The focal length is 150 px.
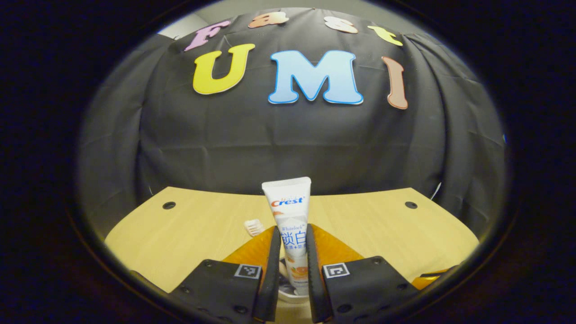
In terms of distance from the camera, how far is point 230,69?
0.47 m

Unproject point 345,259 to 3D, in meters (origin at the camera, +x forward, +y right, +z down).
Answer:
(0.072, 0.038, 0.073)

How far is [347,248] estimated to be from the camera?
0.283ft

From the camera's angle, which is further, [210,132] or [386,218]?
[210,132]

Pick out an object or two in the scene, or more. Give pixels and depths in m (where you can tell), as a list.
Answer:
- cup (288, 294)
- toothbrush (254, 227)
- toothpaste (290, 216): 0.116 m
- wall (288, 144): 0.562 m

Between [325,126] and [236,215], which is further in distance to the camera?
[325,126]

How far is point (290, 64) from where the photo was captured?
1.512ft

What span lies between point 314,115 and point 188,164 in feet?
2.06

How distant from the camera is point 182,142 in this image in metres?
0.55

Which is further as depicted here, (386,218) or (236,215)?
(236,215)

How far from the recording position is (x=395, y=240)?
23.4 centimetres

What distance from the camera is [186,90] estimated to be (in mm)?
478

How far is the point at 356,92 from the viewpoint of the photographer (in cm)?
49.5

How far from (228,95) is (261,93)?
14.2 cm

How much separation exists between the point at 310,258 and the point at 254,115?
558 mm

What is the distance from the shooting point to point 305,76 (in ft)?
1.57

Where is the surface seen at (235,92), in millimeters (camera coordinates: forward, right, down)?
(498, -222, -342)

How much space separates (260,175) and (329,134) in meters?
0.34
